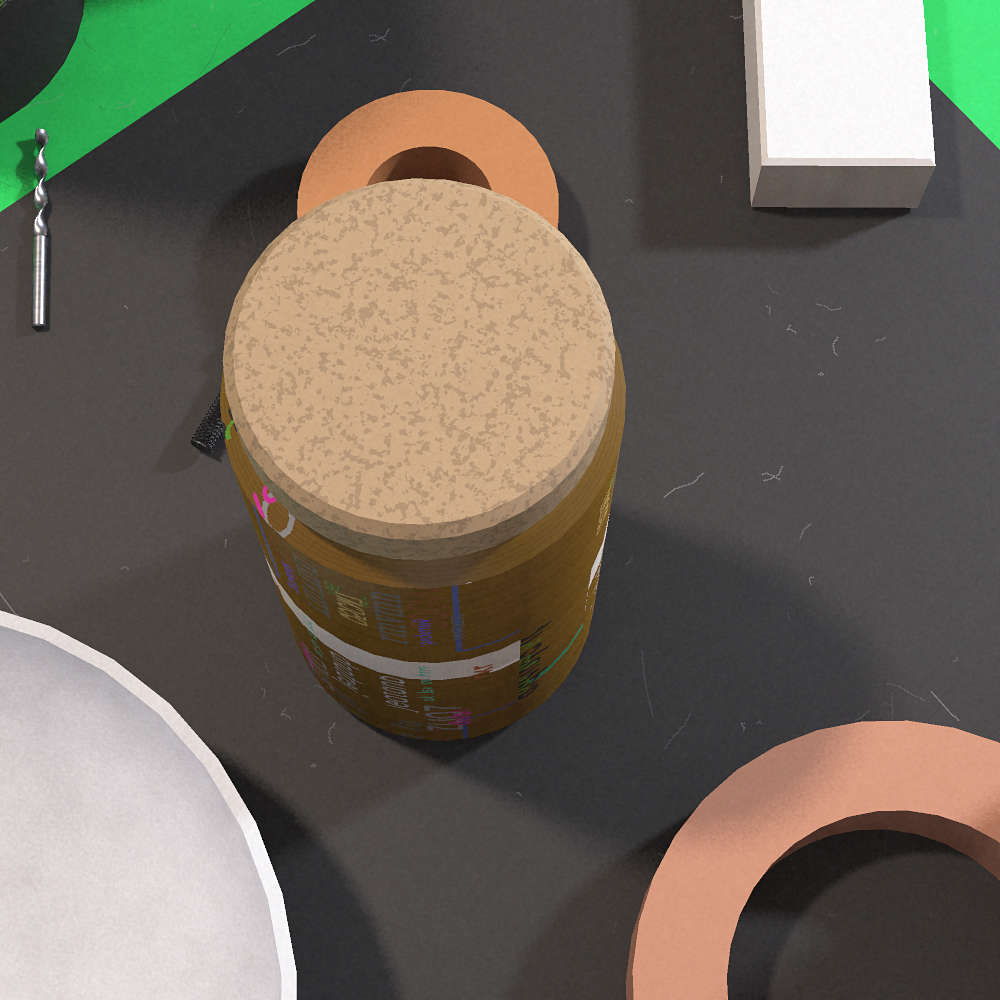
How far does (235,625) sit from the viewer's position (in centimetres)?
47.0

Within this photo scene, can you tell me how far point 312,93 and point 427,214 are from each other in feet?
0.618

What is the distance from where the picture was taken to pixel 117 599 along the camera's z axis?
1.549 ft

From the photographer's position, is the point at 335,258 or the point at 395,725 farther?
the point at 395,725

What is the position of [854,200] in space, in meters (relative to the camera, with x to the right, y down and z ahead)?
(0.089, -0.075, 0.501)

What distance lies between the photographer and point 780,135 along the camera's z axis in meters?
0.485

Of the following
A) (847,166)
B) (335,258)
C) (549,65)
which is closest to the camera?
(335,258)

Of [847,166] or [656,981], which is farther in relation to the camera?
[847,166]

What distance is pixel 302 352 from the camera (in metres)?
0.332

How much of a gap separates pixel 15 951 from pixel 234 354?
0.177m

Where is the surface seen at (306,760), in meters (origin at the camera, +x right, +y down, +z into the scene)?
(-0.045, 0.060, 0.459)

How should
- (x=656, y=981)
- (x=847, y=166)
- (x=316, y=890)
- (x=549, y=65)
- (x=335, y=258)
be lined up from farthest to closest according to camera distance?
(x=549, y=65), (x=847, y=166), (x=316, y=890), (x=656, y=981), (x=335, y=258)

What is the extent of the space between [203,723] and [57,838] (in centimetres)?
4.2

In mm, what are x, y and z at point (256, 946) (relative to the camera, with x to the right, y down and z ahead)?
(-51, 93, 413)

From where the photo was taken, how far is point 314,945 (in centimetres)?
44.6

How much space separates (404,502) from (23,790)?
165mm

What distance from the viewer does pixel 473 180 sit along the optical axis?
0.498 m

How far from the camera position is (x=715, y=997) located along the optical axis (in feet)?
1.373

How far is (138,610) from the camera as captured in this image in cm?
47.1

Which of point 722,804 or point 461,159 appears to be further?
point 461,159

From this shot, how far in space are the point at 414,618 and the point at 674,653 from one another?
0.408 ft

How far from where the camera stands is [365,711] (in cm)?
44.4

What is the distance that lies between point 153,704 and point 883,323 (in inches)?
8.12
